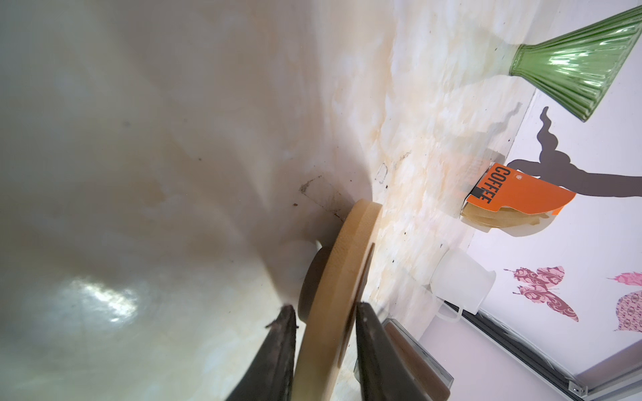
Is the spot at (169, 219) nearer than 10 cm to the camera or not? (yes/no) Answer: yes
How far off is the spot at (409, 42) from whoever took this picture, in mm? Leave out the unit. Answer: 117
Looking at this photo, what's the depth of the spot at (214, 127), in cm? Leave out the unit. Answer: 6.9
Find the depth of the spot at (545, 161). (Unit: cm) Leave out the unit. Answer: 50.7
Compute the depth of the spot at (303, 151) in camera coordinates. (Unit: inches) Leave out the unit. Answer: 3.8
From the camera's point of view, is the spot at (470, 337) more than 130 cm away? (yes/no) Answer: no
